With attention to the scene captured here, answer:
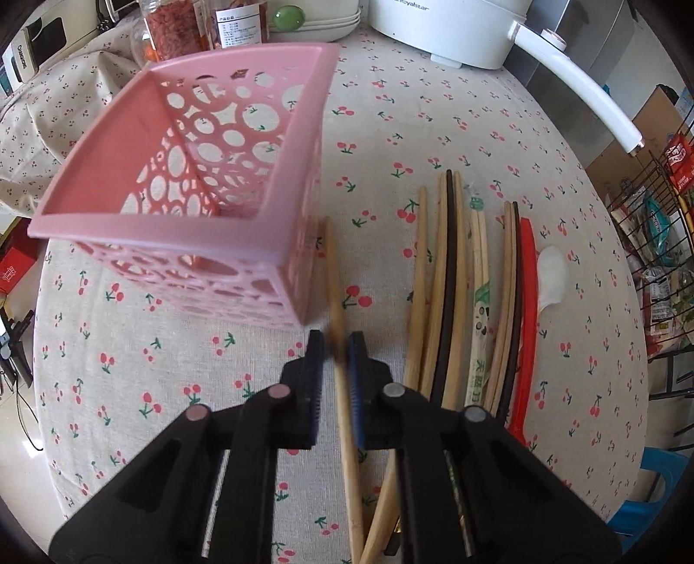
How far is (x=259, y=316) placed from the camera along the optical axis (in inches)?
4.18

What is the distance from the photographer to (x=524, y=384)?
11.6 centimetres

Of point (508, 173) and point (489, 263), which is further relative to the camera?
point (508, 173)

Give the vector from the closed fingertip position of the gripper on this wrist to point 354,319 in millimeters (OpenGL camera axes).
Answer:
(10, 12, -1)

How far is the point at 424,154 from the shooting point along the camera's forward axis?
17.8cm

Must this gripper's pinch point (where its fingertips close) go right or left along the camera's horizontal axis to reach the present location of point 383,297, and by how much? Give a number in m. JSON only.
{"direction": "right", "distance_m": 0.025}

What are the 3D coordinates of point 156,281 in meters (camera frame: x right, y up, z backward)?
(-0.059, -0.003, -0.074)

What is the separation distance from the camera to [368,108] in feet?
0.630

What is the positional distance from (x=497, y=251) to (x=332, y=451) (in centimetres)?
15.2

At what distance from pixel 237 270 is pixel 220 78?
0.236 feet

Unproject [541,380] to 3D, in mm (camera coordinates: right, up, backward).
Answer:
(130, -68, -121)

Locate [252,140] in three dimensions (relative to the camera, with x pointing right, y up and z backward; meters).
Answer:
(-0.035, 0.055, -0.098)

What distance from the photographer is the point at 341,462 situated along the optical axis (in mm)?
105

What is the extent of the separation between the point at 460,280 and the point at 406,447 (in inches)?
4.14

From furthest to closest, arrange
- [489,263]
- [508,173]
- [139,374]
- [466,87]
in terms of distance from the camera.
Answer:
[466,87], [508,173], [489,263], [139,374]

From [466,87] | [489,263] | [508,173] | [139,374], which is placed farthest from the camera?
[466,87]

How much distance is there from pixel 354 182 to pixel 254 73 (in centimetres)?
10.3

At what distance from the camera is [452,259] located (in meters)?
0.144

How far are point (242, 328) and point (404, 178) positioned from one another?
13.6 centimetres

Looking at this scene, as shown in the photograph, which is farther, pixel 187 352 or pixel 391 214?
pixel 391 214

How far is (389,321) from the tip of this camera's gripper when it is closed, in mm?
30

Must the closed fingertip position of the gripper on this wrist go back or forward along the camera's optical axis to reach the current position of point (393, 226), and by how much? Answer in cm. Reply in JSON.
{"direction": "forward", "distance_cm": 2.2}

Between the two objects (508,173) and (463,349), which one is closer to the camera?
(463,349)

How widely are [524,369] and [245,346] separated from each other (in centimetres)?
15.6

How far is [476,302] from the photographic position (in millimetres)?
132

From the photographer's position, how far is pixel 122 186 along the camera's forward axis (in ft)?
0.217

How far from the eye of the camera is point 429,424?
62 millimetres
